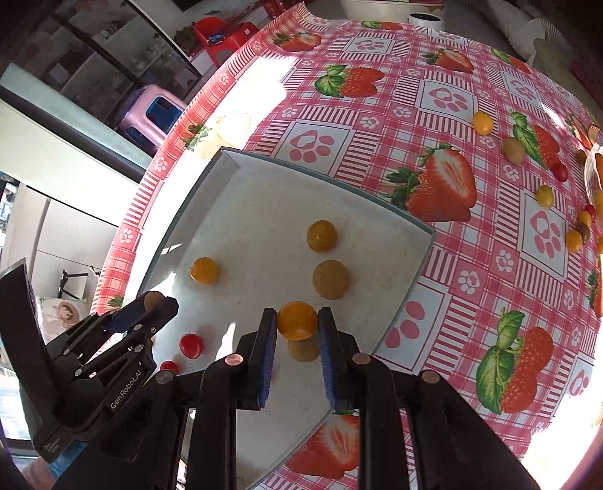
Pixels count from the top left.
Range to the pink strawberry cloth at <445, 113>? [cm]
Answer:
Approximately 17.0 centimetres.
What is the depth value of the spot at pixel <145, 328>? [cm]
Answer:
Approximately 13.6 centimetres.
Range to the spot at pixel <435, 247>? [cm]
Answer:
Approximately 15.3 centimetres.
Under 32 centimetres from the camera, the spot at pixel <314, 199>?
Answer:
Yes.
Given the spot at pixel <368, 360> and the spot at pixel <407, 184>, return the one closer to the camera.
Answer:
The spot at pixel <368, 360>.
Compute the depth of the spot at pixel <208, 77> in camera coordinates. [cm]
Answer:
Approximately 141.1 centimetres.
